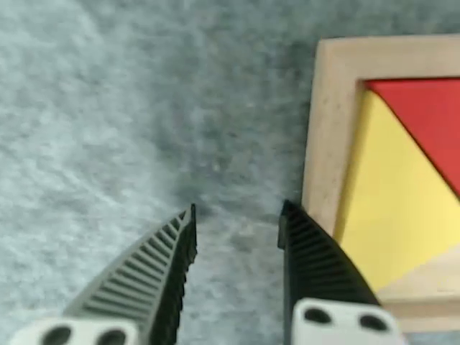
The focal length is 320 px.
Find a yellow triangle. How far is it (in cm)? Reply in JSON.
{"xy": [398, 221], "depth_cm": 11.2}
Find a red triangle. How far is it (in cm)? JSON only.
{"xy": [425, 104], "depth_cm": 9.3}
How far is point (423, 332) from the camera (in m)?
0.16
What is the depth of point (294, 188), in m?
0.12
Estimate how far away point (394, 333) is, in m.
0.07
